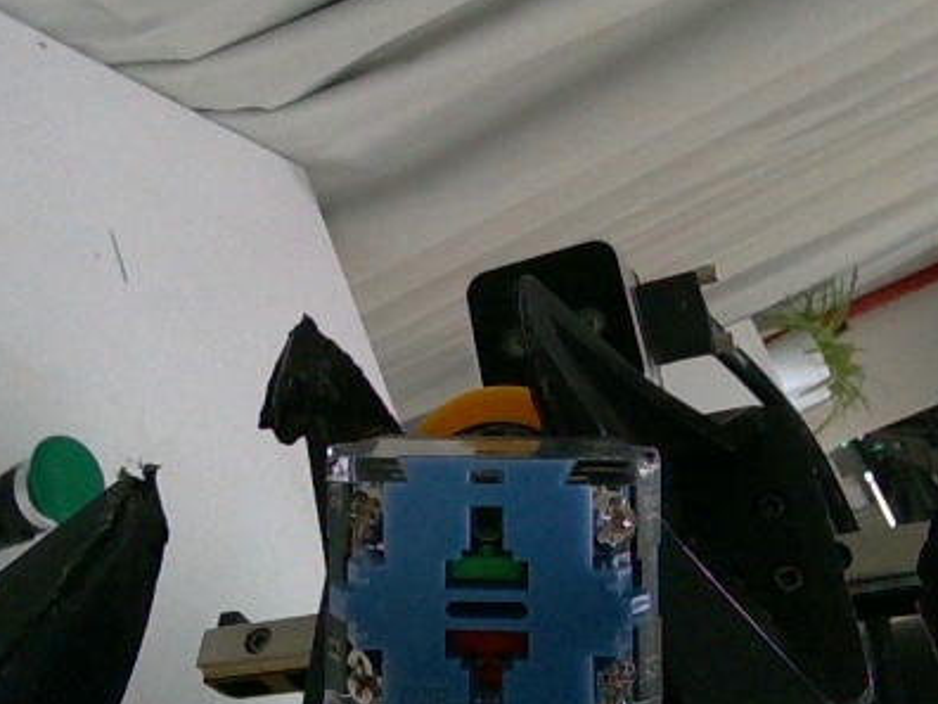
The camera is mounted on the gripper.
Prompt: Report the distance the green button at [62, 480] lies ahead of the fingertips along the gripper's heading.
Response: 0.202m forward.

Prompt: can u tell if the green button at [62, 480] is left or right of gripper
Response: That's left.

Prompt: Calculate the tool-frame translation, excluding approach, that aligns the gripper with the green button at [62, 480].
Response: Go 0.158m left and 0.179m down.

